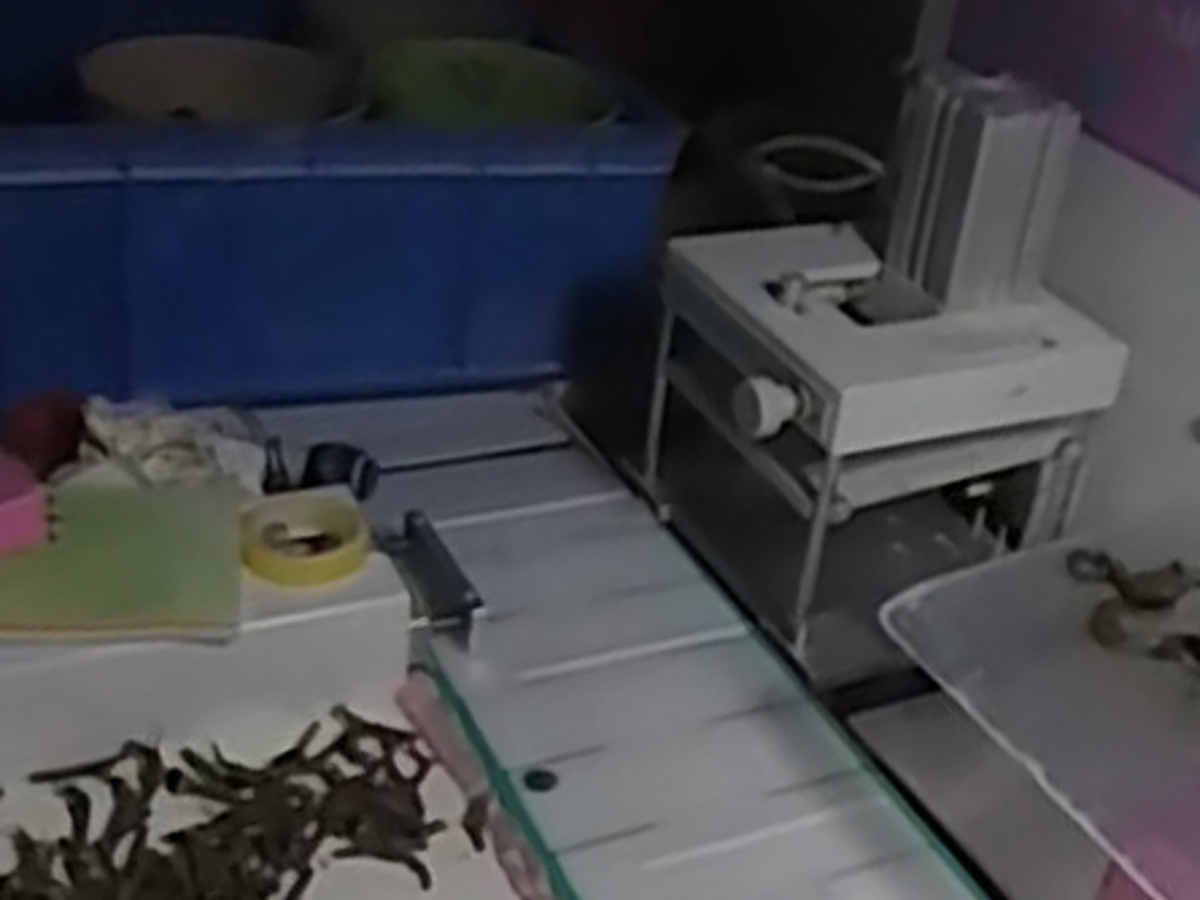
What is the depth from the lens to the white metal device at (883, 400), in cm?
62.3
